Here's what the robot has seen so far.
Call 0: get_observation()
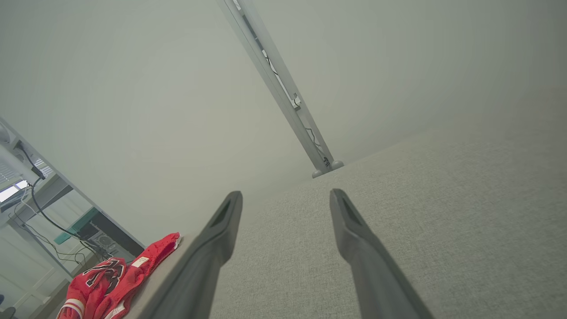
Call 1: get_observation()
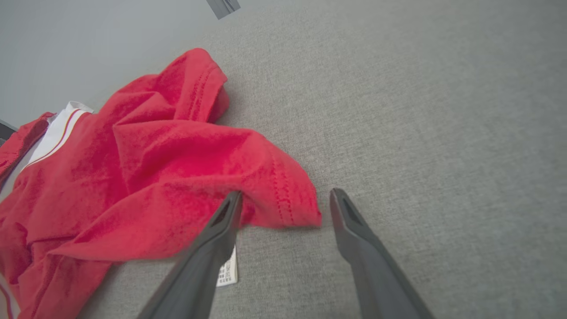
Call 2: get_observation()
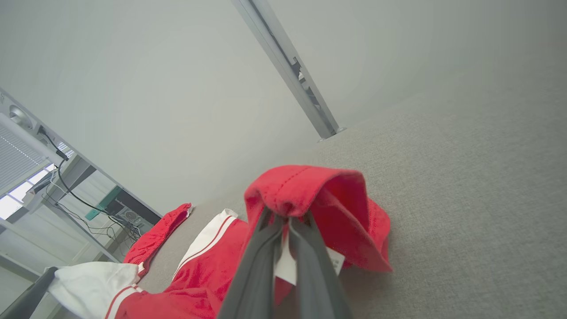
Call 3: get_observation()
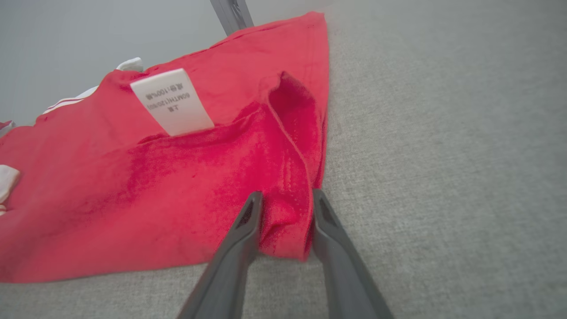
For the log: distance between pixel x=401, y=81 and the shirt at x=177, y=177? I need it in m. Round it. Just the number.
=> 0.15
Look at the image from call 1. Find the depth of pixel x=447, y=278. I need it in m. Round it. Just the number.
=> 0.09
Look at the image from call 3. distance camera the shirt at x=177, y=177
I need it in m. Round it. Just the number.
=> 0.13
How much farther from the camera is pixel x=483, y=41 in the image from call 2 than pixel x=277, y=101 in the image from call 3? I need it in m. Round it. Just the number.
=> 0.37
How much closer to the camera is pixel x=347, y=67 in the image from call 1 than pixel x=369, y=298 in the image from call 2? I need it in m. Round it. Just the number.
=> 0.03
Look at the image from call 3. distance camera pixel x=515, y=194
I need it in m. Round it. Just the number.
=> 0.08
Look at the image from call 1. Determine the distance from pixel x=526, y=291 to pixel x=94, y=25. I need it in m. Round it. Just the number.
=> 0.88
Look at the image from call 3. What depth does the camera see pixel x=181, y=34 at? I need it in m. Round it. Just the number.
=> 0.50
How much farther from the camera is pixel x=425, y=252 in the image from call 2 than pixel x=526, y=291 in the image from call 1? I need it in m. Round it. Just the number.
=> 0.10
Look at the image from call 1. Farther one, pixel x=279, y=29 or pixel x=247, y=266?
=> pixel x=279, y=29
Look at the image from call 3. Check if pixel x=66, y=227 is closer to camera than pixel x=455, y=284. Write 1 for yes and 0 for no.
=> 0
